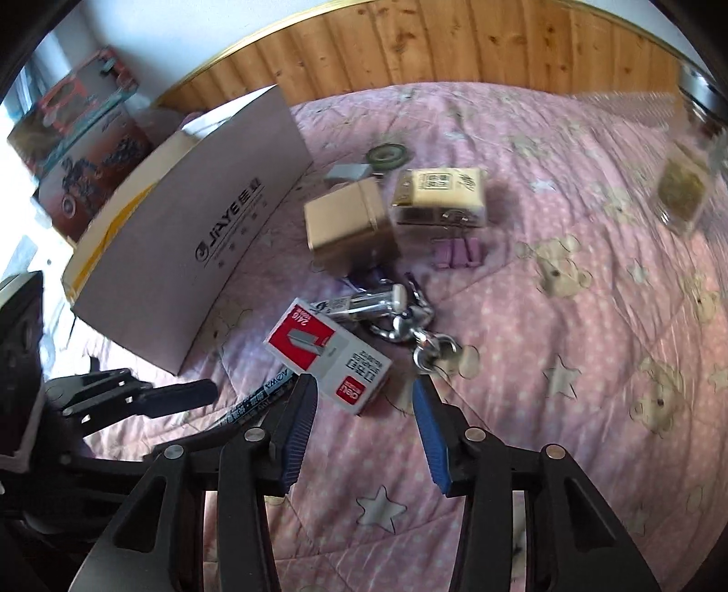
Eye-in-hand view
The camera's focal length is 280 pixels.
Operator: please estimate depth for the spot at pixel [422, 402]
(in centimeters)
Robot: It's 10.3 cm away.
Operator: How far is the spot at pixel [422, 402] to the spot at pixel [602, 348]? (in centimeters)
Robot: Just about 13.5 cm.
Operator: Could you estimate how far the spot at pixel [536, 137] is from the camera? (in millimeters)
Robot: It's roughly 255 mm from the lens.
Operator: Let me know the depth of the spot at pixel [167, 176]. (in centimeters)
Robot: Approximately 16.1 cm.
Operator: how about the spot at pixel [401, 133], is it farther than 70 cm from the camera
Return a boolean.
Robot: false
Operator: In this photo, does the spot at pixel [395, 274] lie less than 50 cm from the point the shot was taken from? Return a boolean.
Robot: true
